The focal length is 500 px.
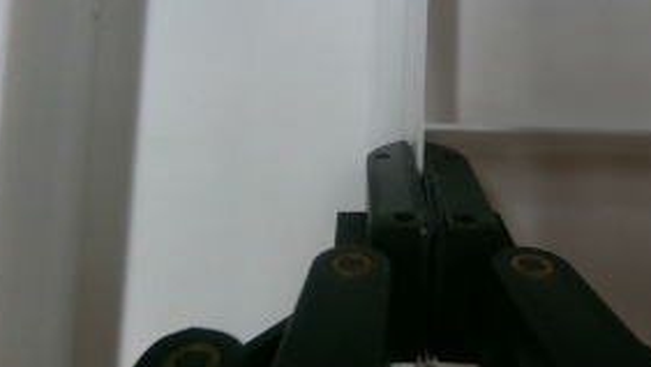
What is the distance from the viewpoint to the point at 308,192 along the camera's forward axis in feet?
0.64

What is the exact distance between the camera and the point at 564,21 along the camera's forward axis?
18.5cm

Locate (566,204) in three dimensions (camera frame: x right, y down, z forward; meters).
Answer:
(0.091, 0.008, 0.183)

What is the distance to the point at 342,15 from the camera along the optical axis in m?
0.19

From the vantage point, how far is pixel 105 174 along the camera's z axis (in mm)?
196

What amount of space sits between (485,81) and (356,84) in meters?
0.05

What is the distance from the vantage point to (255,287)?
0.20 metres

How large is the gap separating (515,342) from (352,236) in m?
0.04

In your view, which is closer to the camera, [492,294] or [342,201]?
[492,294]

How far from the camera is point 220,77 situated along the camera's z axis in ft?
0.65

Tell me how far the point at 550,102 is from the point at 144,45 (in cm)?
15.8

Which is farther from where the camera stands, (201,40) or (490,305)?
(201,40)

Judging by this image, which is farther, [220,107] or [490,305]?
[220,107]

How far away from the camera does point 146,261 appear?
0.20m

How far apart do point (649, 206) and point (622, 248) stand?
1.9cm

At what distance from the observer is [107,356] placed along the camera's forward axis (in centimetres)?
19.9

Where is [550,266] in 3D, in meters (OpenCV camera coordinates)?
(0.034, 0.013, 0.074)
